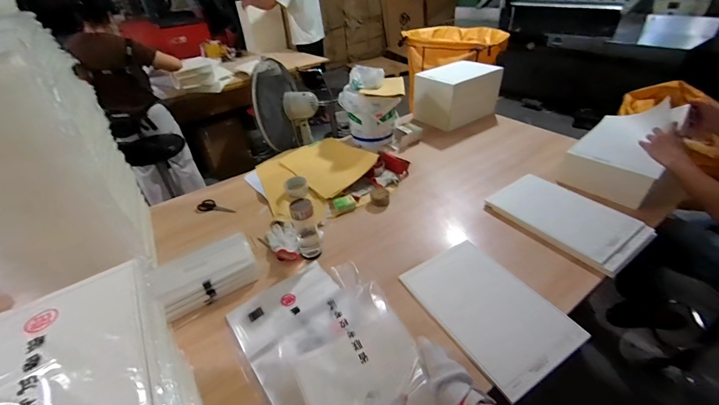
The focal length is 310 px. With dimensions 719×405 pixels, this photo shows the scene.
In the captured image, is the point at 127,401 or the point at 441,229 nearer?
the point at 127,401

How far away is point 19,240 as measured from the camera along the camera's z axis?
73.2 centimetres

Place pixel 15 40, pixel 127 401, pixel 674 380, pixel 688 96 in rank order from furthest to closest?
pixel 688 96
pixel 674 380
pixel 15 40
pixel 127 401

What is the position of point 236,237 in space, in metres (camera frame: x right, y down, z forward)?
(-0.385, 0.110, 0.989)

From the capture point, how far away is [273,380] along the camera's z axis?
67.9 cm

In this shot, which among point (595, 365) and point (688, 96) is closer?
point (595, 365)

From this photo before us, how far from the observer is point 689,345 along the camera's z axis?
48.60 inches

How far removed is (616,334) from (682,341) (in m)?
0.207

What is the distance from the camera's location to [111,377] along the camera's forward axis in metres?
0.374

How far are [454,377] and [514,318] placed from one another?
10.15 inches

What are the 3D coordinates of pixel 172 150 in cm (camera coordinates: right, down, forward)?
(-120.7, -33.4, 203.3)

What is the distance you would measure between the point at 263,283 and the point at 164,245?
42.8 centimetres

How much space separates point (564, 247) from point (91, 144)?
1.296 metres

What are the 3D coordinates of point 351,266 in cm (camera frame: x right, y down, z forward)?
(-2.4, 19.0, 93.6)

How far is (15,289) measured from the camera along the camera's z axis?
74.7cm

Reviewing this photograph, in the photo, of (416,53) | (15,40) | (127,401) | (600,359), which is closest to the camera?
(127,401)

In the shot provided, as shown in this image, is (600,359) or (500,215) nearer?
(500,215)

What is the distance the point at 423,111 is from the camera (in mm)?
1663

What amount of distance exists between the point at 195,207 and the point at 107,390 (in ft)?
3.209

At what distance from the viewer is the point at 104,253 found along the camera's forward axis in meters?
0.852

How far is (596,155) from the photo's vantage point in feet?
3.514

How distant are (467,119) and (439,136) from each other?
6.81 inches

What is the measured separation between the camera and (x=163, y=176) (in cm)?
203.4
